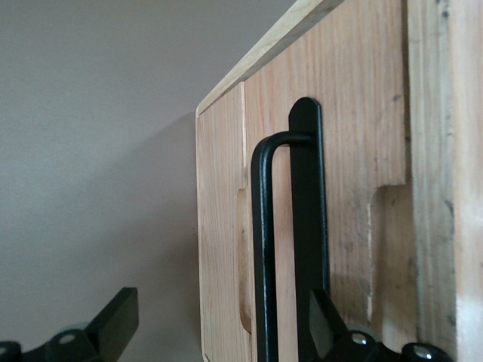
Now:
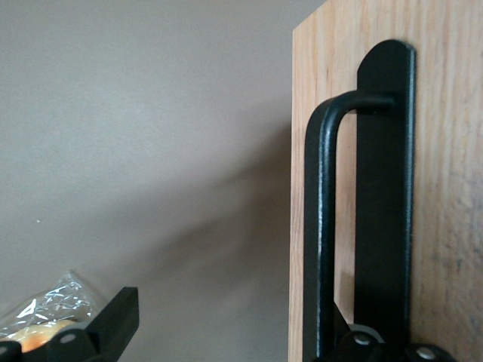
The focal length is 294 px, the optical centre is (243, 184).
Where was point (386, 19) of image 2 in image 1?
moved
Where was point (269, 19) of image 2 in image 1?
[96, 47]
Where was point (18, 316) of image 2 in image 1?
out of view
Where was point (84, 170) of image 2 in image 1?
out of view
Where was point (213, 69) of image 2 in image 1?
[30, 98]
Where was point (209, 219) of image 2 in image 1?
[31, 258]
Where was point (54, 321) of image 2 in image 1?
out of view
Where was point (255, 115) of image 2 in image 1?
[85, 144]
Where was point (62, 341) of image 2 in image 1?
on the gripper
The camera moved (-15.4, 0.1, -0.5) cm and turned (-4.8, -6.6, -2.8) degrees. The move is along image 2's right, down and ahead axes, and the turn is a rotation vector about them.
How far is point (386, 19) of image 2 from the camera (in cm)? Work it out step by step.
Match in image 1: it moved, so can't triangulate
Depth ≈ 10.9 cm
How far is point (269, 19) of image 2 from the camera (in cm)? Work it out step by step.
Match in image 1: (96, 47)
Lens distortion: small
Without the rotation = (96, 47) rotated by (4.8, 6.6, 2.8) degrees = (138, 17)
Disparity in x = 138 - 269 = -131 px
Pixels from centre = 138 - 243 = -105 px
Depth = (focal length · move right - pixels from centre · move ahead) / disparity = (294 · (-15.4) - (-105) · (-0.5)) / (-131) = (-4527.6 - 52.5) / (-131) = -4580.1 / (-131) = 35.0 cm
